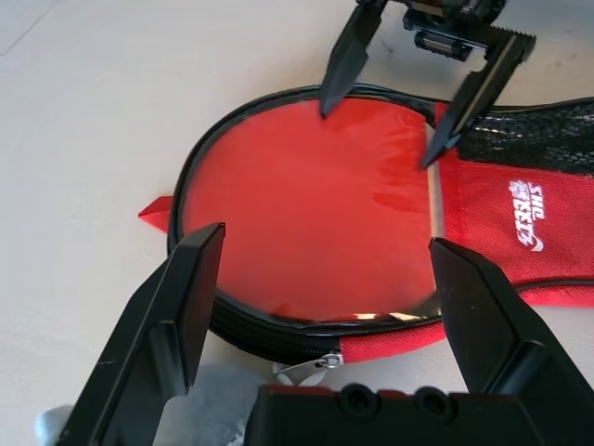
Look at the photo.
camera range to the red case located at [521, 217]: 186 mm
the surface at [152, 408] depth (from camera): 79 mm
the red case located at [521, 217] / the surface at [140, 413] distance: 190 mm
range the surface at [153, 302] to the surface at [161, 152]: 210 mm
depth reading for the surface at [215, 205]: 210 mm
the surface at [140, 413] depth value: 71 mm
